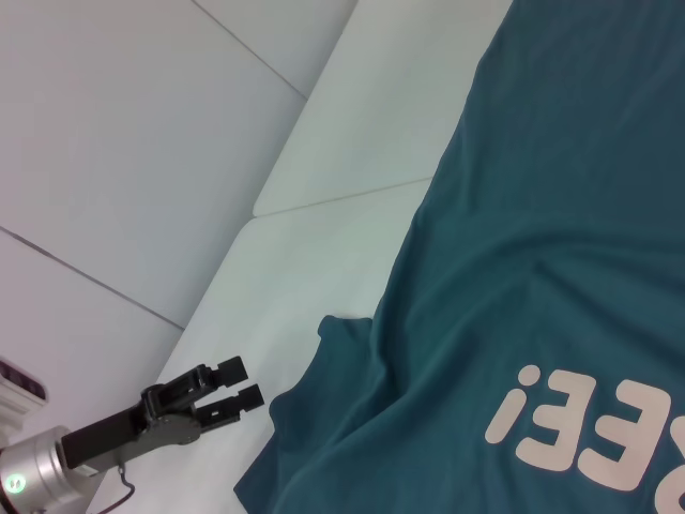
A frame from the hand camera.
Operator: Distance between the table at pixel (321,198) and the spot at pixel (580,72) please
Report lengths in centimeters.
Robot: approx. 32.2 centimeters
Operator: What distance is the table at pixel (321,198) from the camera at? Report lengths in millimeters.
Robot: approx. 723 millimeters
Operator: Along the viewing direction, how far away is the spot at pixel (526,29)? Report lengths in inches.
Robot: approx. 22.1 inches
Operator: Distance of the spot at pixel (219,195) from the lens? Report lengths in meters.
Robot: approx. 0.887 meters
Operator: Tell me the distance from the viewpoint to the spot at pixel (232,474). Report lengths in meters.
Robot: approx. 0.558 meters
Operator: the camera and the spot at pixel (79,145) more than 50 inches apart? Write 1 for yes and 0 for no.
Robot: 0
